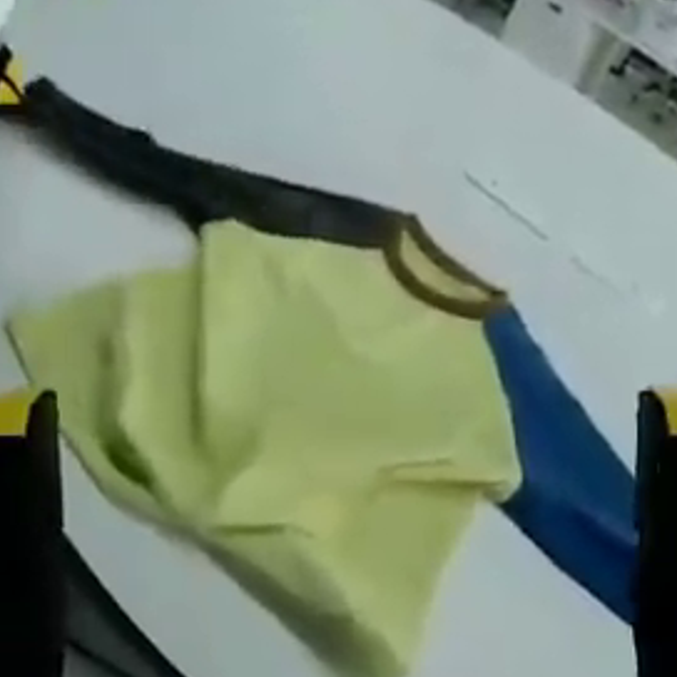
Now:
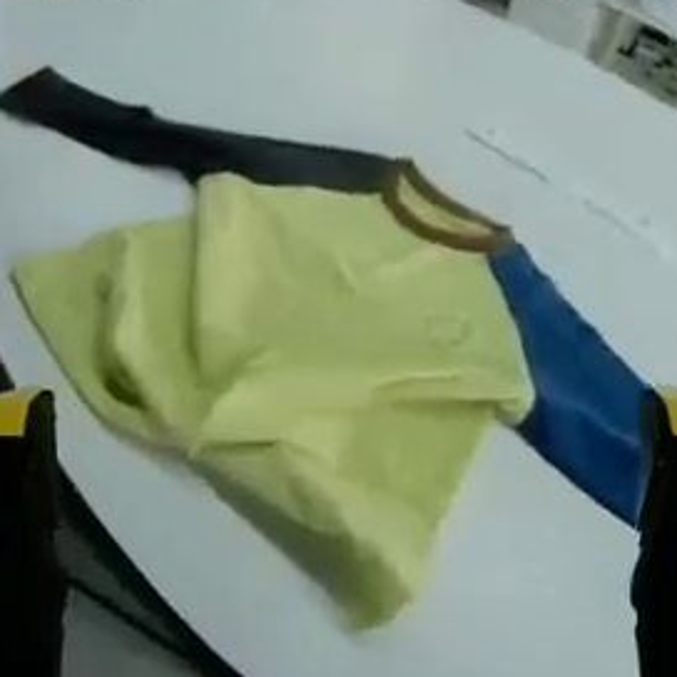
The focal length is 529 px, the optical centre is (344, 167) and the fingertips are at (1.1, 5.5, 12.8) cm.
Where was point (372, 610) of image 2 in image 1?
out of view
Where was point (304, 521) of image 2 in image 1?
[308, 599]
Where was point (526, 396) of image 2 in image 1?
[513, 477]
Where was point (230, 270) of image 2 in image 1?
[234, 334]
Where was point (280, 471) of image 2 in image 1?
[285, 553]
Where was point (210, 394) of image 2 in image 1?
[216, 474]
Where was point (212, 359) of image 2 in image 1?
[217, 434]
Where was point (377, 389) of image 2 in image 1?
[375, 471]
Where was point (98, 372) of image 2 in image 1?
[101, 442]
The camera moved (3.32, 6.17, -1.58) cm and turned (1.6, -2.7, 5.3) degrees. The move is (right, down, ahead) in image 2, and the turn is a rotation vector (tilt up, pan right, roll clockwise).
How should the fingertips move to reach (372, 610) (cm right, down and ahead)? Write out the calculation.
Match in image 1: out of view, so can't triangulate
Depth ≈ 19.0 cm
Right of the camera ≈ 1.4 cm
Down from the camera ≈ 21.7 cm
Offset = (right, down, depth) − fingertips = (1.4, 21.7, 19.0) − (1.1, 5.5, 12.8) = (0.3, 16.2, 6.2) cm
Between the fingers? no
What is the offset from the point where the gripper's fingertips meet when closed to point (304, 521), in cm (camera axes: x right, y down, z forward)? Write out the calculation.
Match in image 1: (308, 599)
Lens distortion: too large to triangulate
Depth ≈ 22.3 cm
Right of the camera ≈ -2.0 cm
Down from the camera ≈ 17.9 cm
Offset = (right, down, depth) − fingertips = (-2.0, 17.9, 22.3) − (1.1, 5.5, 12.8) = (-3.1, 12.4, 9.5) cm
Between the fingers? no
